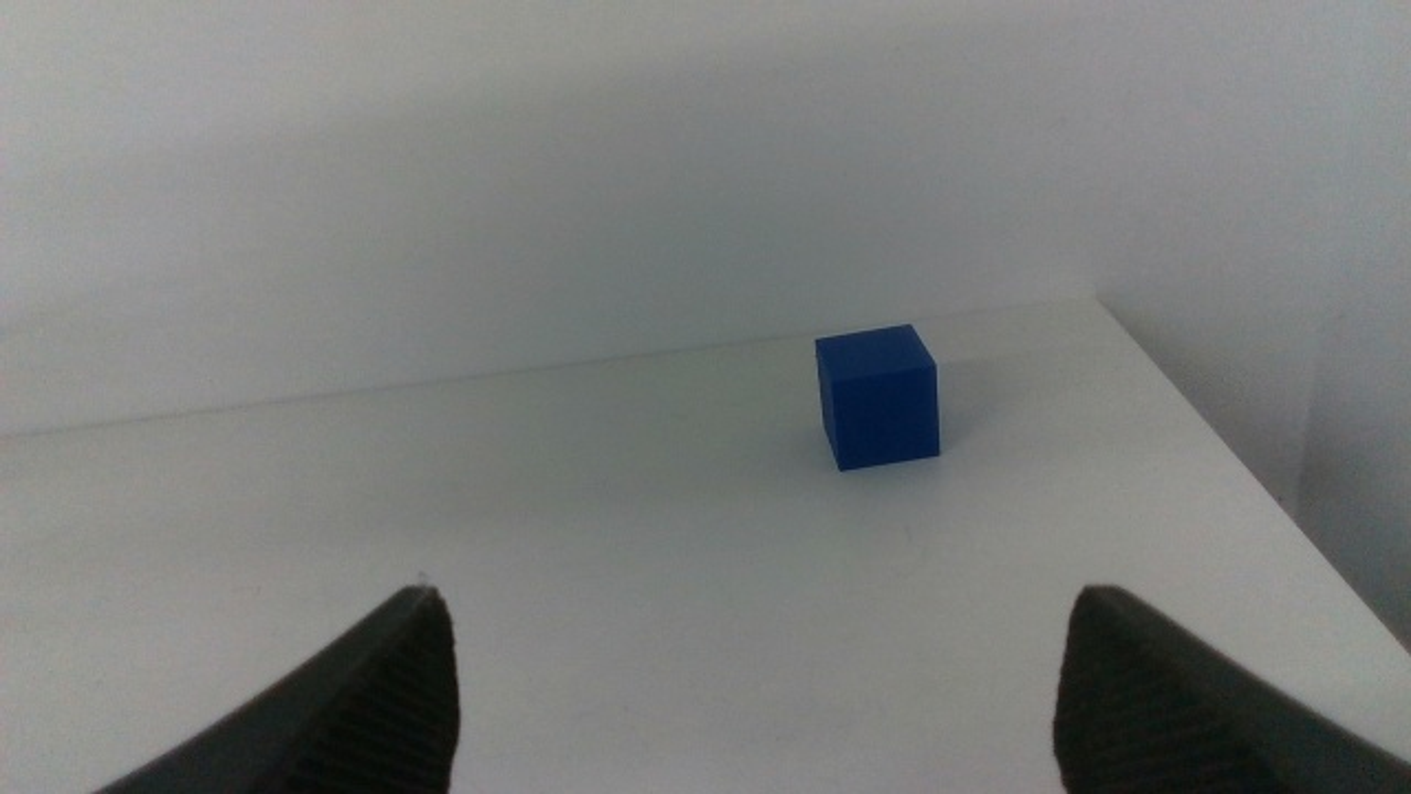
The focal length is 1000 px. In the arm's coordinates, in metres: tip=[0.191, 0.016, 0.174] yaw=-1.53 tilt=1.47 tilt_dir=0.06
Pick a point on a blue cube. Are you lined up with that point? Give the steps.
Blue cube: pixel (880, 398)
Spot straight below the gripper: below the picture
Gap right in the picture ≈ 0.058 m
Gap up in the picture ≈ 0.331 m
Picture right, in the arm's axes = (cos(yaw), sin(yaw)) = (cos(-1.53), sin(-1.53)) = (0.041, -0.999)
Picture up, in the arm's axes = (-sin(yaw), cos(yaw)) = (0.999, 0.041)
Move = gap right × picture right + gap up × picture up = 0.058 × (0.041, -0.999) + 0.331 × (0.999, 0.041) = (0.333, -0.044) m
Goal = tip + move = (0.191, 0.016) + (0.333, -0.044) = (0.524, -0.028) m
Length of the move = √(0.333² + (-0.044)²) = 0.336 m
Lined up (within 0.02 m)? 0.336 ≥ 0.02, so no
